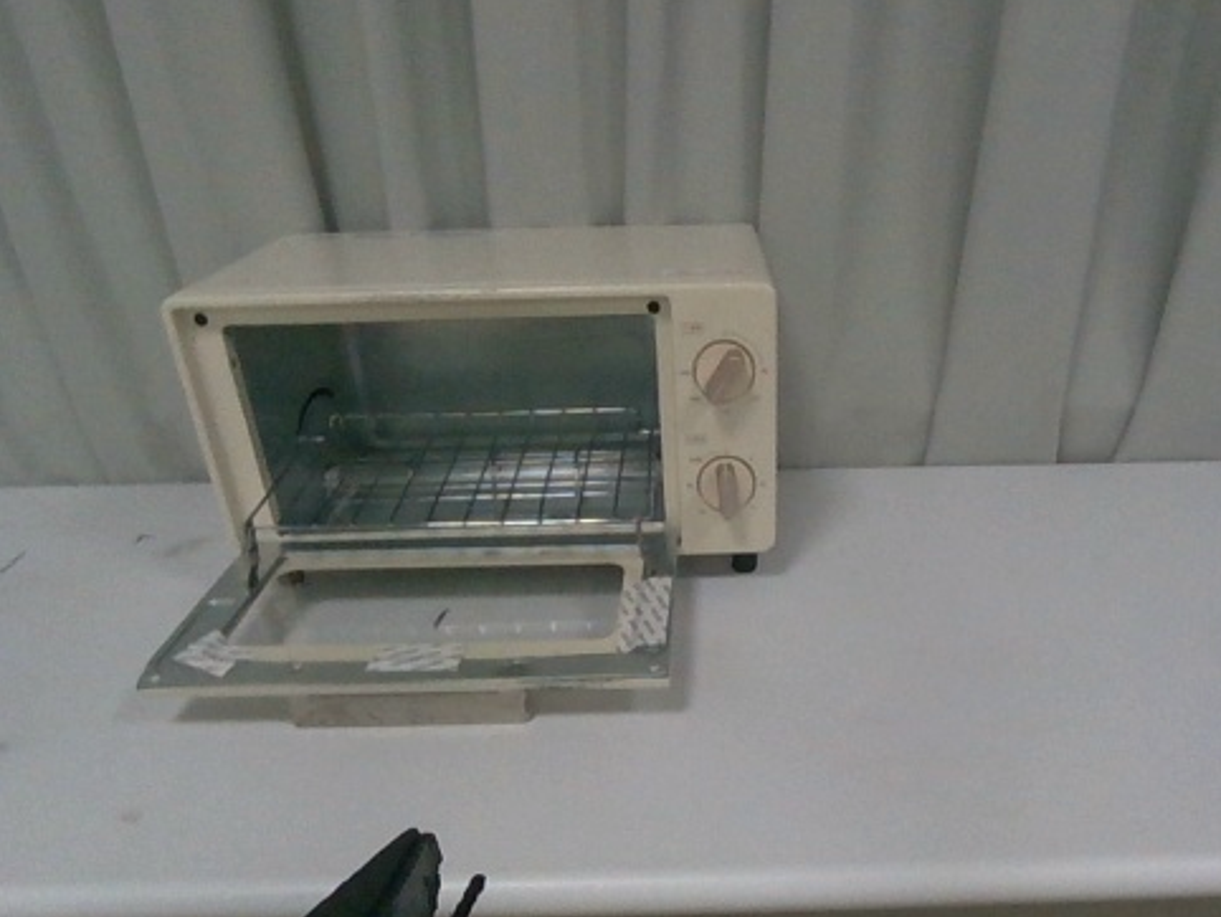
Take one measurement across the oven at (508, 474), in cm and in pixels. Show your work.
True size ≈ 35.4 cm
Edges: (215, 480), (774, 469)
Size in the image = √((774 − 215)² + (480 − 469)²) = 559 px
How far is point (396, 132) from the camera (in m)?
0.689
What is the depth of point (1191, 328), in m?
0.760
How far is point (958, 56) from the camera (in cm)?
67.0
